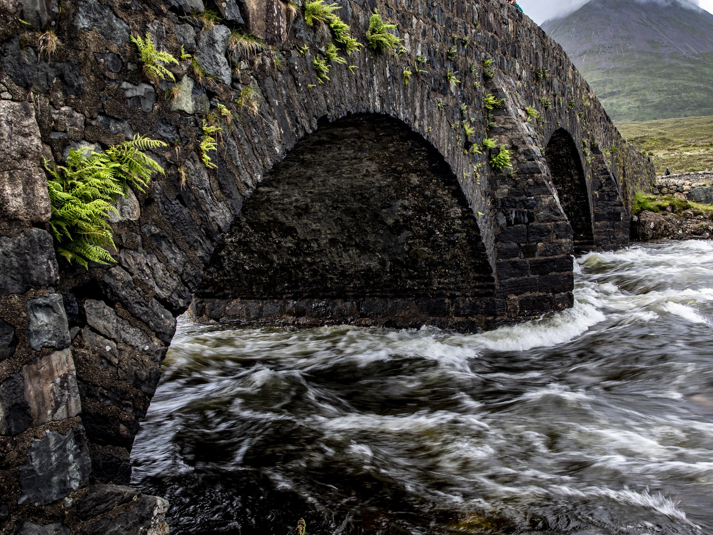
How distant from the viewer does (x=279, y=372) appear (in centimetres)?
867

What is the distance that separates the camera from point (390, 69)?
6.77m

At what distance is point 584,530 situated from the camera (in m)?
3.85

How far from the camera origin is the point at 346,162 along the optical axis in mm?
7952

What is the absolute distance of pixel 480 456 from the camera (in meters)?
5.39

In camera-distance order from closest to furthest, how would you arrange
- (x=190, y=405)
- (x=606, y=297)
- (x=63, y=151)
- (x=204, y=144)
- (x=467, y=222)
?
(x=63, y=151) → (x=204, y=144) → (x=190, y=405) → (x=467, y=222) → (x=606, y=297)

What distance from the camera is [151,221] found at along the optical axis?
3.66m

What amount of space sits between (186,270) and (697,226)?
21515 millimetres

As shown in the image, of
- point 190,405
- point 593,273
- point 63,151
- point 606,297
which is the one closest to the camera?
point 63,151

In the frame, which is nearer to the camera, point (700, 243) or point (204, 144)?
point (204, 144)

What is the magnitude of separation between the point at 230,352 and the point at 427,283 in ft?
11.1

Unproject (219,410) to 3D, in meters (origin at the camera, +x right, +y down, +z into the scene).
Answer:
(-1.56, 1.65, 7.08)

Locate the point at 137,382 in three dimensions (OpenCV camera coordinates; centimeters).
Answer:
(-121, 64, 346)

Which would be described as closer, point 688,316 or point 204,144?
point 204,144

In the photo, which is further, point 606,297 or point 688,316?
point 606,297

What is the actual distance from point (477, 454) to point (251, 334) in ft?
20.7

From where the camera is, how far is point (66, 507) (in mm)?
2747

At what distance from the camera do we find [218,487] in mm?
4956

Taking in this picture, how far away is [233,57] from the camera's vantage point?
14.6ft

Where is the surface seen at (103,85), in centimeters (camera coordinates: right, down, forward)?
(-135, -97, 343)

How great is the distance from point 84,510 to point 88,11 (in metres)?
2.50

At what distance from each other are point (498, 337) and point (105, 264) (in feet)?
24.0

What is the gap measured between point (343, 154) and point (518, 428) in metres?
3.85
